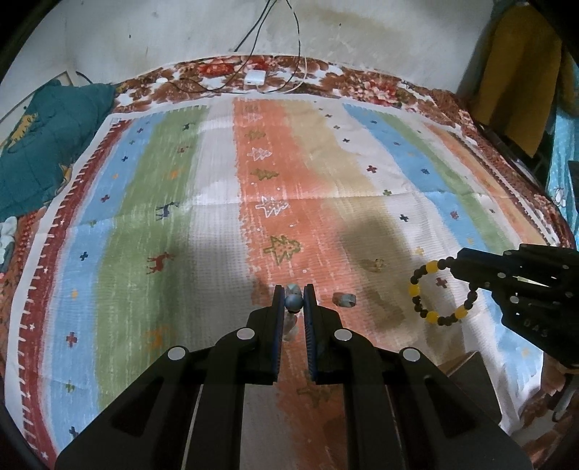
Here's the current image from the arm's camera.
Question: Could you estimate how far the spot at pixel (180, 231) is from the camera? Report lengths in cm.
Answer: 24.3 centimetres.

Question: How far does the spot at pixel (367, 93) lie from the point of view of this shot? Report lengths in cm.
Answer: 67.2 centimetres.

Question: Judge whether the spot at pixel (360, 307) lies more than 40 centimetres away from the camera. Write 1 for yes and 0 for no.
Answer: 0

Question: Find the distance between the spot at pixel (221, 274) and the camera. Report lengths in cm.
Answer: 21.9 centimetres.

